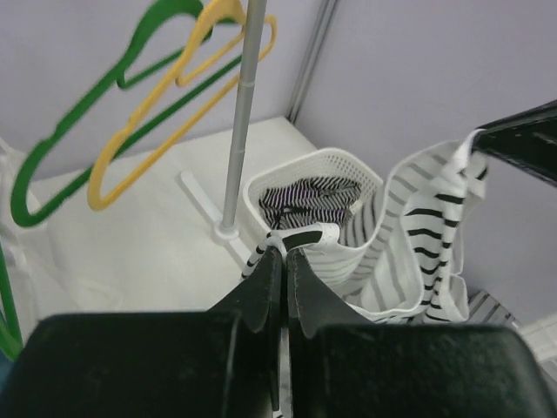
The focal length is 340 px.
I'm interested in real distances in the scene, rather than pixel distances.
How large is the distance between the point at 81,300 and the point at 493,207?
0.822 meters

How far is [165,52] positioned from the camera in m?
0.689

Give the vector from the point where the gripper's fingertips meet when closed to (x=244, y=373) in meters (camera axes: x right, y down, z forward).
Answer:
(-0.006, 0.004, -0.102)

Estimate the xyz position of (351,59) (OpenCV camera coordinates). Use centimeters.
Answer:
(17.5, -38.4, 86.7)

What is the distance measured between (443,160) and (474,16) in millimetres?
555

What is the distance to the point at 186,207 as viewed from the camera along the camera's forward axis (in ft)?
2.459

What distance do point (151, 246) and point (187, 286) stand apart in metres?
0.112

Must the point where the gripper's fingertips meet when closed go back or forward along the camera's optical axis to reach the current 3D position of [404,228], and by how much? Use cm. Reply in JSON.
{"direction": "forward", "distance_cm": 10.7}

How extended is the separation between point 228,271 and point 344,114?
1.795 ft

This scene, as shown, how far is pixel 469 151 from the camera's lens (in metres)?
0.247

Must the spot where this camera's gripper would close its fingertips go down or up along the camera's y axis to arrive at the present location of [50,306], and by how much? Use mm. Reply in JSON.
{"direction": "down", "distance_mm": 82}

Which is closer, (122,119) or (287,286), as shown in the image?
(287,286)

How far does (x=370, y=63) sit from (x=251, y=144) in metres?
0.370

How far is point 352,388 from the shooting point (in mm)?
30

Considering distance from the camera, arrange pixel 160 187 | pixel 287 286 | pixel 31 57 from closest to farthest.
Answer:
pixel 287 286, pixel 31 57, pixel 160 187

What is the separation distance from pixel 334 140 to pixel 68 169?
0.688 metres

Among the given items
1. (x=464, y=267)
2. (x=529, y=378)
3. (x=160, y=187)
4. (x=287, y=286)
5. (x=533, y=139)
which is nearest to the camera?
(x=529, y=378)

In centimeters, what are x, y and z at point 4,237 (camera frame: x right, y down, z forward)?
(-23.0, 2.3, 27.7)

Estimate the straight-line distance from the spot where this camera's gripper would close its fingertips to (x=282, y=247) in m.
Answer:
0.013

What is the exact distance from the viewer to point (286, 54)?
908 mm

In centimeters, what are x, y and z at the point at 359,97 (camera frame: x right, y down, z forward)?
(20.0, -29.5, 89.0)

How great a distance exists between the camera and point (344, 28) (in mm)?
850

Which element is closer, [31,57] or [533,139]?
[533,139]

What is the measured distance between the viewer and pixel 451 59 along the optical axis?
69.0 centimetres

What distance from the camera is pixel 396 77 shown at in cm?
79.3

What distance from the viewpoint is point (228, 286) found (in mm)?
658

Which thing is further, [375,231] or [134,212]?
[134,212]
